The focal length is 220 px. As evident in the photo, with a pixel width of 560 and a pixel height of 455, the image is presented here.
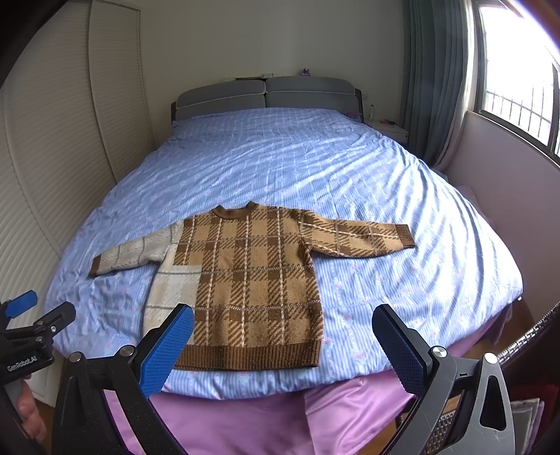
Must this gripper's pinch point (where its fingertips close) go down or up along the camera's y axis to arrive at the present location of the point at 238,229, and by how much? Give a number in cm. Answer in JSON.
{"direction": "up", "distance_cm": 6.5}

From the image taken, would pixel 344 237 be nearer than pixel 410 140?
Yes

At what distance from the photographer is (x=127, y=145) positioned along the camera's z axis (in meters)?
1.565

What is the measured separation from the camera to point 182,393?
29.3 centimetres

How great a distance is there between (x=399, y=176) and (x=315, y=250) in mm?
582

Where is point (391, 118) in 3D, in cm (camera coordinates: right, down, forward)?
(130.0, -145.8, 203.3)

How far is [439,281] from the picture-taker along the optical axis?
425 millimetres

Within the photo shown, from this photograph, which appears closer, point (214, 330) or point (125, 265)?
point (214, 330)

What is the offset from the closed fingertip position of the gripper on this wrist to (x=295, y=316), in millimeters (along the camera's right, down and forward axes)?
(24, 109, 266)

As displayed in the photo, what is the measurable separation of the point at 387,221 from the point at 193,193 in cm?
65.7

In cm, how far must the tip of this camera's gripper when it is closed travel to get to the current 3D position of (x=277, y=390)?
27.5

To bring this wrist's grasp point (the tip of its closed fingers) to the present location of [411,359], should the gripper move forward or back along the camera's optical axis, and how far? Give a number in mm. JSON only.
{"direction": "back", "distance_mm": 63}

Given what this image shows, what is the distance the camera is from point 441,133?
1.324 meters

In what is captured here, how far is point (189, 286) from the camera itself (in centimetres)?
45.3

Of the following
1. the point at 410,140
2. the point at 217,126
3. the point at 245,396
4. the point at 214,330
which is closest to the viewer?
the point at 245,396

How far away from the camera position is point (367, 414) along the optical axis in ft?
0.815

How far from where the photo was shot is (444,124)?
1.251 m

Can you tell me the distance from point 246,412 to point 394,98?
2.850 meters

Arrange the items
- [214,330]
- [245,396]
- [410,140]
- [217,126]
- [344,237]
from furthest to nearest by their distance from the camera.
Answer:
[410,140], [217,126], [344,237], [214,330], [245,396]

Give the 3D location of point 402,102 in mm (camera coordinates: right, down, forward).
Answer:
(1368, -1579, 1813)

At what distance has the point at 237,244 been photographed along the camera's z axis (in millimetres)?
533

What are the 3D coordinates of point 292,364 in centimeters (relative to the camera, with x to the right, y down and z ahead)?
(1.6, 21.0, 32.1)

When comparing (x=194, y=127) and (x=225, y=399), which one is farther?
(x=194, y=127)

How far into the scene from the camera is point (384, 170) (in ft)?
2.725

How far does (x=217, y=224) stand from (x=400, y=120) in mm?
2515

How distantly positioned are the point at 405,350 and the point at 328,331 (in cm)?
32.2

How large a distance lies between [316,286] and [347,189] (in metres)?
0.408
